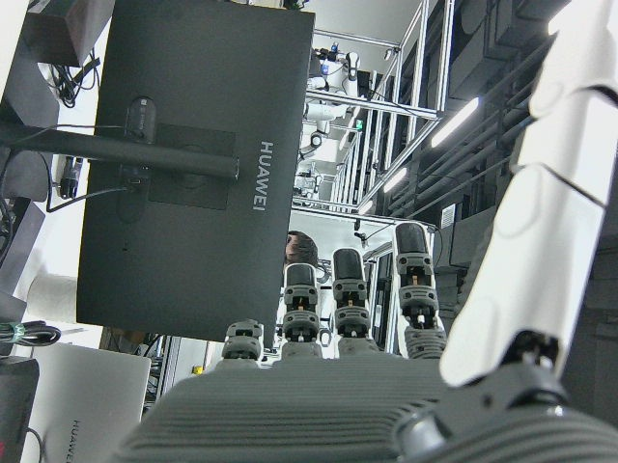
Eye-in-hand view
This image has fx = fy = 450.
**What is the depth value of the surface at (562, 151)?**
~12.5 centimeters

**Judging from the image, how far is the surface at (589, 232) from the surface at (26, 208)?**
~74.2 centimeters

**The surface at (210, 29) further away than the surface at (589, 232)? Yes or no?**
yes

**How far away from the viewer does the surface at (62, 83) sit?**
~73.5 centimeters

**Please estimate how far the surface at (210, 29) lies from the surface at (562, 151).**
~67.1 centimeters

